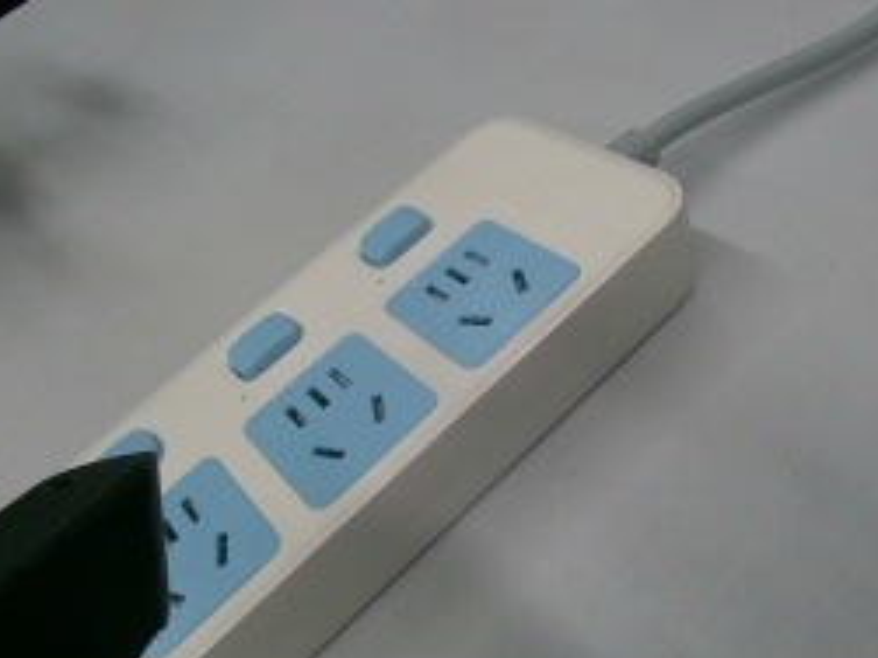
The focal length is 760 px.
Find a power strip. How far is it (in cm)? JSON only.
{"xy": [334, 428], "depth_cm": 16.0}
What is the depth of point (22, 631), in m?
0.066
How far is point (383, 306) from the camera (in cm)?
17.7
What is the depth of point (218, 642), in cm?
14.1
